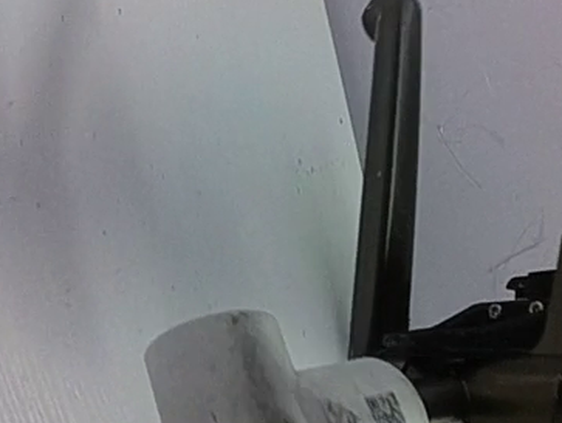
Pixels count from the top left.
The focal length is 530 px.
If you stretched a string from the white elbow fitting located at x=287, y=414 straight to the black faucet located at x=517, y=391, how long would it be?
1: 7 centimeters
2: 3 centimeters
Answer:
1
Does the black faucet located at x=517, y=391 appear deeper in the image than the white elbow fitting located at x=287, y=414?
1: Yes
2: No
Answer:
1
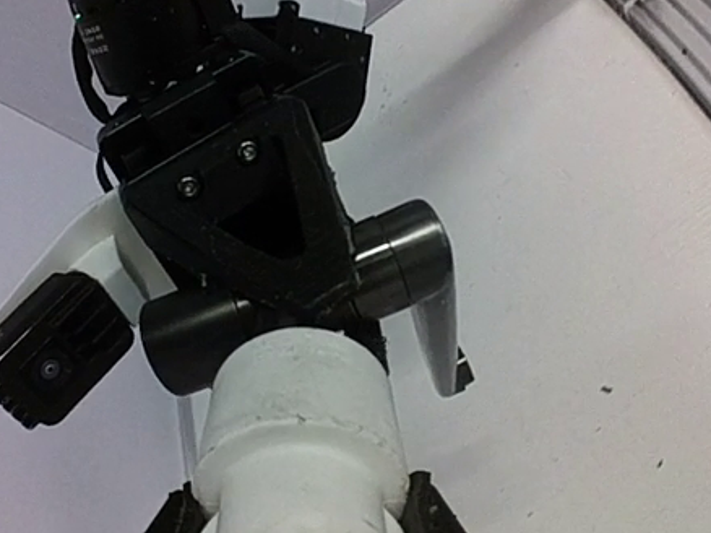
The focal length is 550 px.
If you stretched a string from the white fitting located at x=291, y=416 straight to the surface at x=221, y=350, how long would it be?
1: 6 centimeters
2: 10 centimeters
Answer:
1
Does the surface at x=221, y=350 appear deeper in the image than the white fitting located at x=291, y=416?
1: Yes
2: No
Answer:
1
